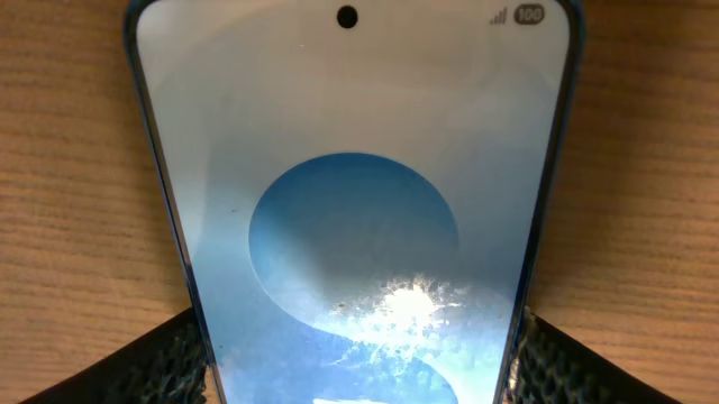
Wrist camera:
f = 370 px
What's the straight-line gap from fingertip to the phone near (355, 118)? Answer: The fingertips are 5.8 cm from the phone near (355, 118).
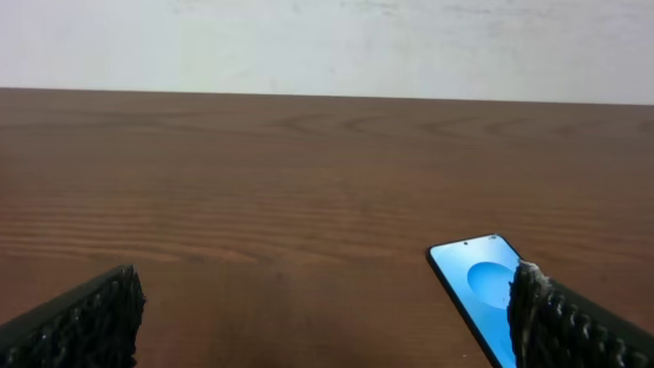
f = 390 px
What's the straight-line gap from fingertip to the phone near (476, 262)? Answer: The fingertips are 25.2 cm from the phone near (476, 262).
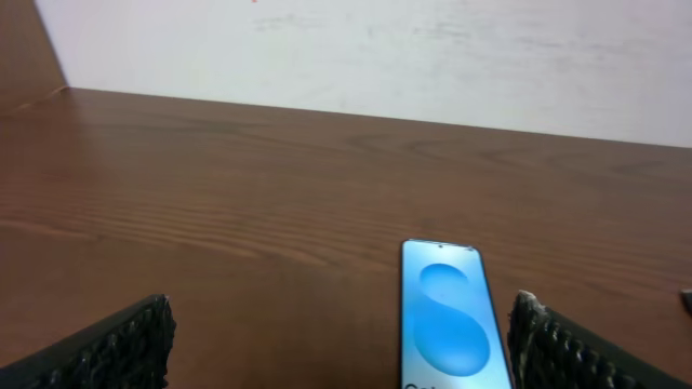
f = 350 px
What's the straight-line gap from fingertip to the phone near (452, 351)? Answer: The fingertips are 18.3 cm from the phone near (452, 351).
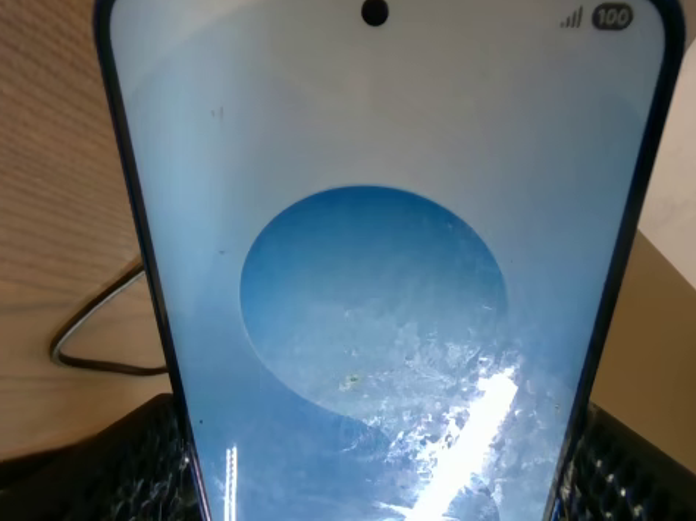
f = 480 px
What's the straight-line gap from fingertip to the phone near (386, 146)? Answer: The fingertips are 5.8 cm from the phone near (386, 146).
